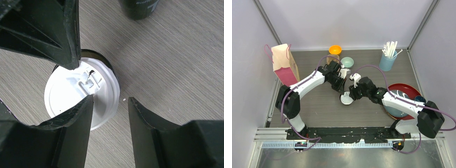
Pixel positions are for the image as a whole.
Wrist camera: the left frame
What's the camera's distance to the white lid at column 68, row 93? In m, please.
0.159m
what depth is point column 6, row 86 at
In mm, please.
293mm
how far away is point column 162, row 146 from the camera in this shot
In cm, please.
5.6cm
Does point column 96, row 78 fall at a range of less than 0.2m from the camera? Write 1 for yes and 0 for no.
1
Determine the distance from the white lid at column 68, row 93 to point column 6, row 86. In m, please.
0.223m
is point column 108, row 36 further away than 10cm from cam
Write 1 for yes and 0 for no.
1
